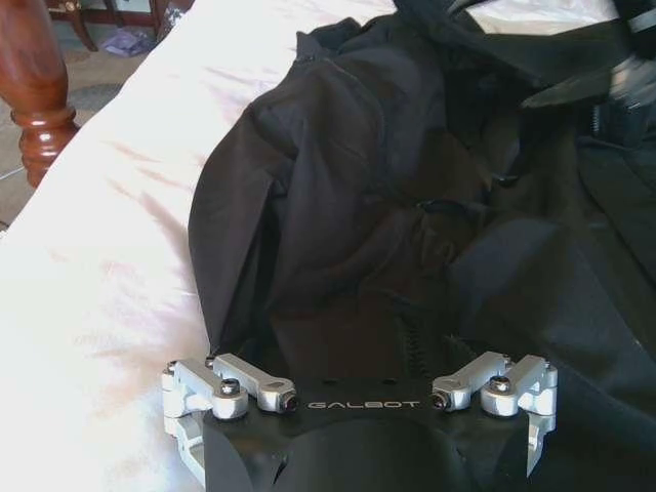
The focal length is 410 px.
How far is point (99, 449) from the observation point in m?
0.146

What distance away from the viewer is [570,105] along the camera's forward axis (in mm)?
282

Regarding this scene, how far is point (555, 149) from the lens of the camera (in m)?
0.380

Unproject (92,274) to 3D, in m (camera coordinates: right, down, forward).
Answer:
(-0.123, 0.011, 0.208)

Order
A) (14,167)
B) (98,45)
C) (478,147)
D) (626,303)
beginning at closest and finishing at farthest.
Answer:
(626,303) → (478,147) → (14,167) → (98,45)

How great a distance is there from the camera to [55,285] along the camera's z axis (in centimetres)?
19.9

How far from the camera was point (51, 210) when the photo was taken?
0.833 ft

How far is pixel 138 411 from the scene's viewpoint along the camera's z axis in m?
0.157

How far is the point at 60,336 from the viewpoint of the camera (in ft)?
0.582

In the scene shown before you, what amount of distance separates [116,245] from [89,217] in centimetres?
3.6

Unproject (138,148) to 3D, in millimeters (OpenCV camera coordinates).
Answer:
(-149, -81, 314)

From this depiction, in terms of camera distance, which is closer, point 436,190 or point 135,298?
point 135,298

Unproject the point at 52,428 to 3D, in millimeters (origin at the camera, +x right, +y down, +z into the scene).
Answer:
(-103, 66, 149)

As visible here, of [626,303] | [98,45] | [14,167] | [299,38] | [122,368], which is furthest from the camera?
[98,45]

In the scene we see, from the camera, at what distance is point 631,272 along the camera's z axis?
0.272 metres

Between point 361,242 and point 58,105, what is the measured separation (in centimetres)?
53.8

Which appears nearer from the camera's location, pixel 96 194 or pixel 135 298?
pixel 135 298

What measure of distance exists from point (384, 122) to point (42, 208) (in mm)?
240

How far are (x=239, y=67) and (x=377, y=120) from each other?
0.931 ft

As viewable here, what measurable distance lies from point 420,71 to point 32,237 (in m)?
0.315

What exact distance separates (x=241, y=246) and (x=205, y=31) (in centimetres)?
55.0

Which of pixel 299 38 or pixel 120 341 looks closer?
pixel 120 341

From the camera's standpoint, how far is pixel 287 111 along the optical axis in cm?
26.7
